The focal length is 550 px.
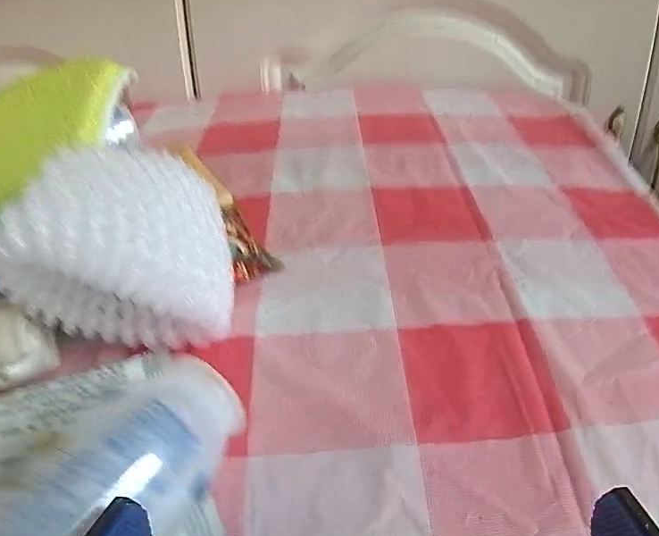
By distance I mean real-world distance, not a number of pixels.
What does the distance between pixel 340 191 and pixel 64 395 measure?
0.18 m

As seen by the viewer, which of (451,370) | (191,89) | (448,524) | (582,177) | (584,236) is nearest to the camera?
(448,524)

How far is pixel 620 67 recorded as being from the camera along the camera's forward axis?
1.389 feet

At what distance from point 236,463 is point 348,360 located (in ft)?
0.19

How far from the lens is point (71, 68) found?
0.27 metres

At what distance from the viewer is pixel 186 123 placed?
40.5cm

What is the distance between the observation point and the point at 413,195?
0.973ft

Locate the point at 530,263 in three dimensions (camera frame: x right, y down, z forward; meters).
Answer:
(0.093, -0.003, 0.244)

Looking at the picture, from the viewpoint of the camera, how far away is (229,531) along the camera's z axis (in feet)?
0.49

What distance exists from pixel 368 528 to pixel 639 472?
0.09 m

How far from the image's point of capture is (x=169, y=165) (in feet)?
0.64

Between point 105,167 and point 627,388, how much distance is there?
20.6cm

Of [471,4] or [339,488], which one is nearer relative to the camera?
[339,488]

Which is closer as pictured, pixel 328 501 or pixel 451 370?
pixel 328 501

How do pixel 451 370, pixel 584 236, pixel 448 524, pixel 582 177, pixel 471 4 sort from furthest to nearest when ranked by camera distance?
1. pixel 471 4
2. pixel 582 177
3. pixel 584 236
4. pixel 451 370
5. pixel 448 524

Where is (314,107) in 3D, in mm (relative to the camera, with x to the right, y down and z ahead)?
(-12, -124, 410)

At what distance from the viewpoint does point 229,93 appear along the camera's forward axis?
1.505 ft

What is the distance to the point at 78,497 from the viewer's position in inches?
4.41

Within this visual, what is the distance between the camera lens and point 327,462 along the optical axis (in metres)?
0.17

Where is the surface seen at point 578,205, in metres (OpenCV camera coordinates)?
(0.139, -0.039, 0.287)

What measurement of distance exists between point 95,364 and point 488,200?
215mm

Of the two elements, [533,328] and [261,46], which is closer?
[533,328]

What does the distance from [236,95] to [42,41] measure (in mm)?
196
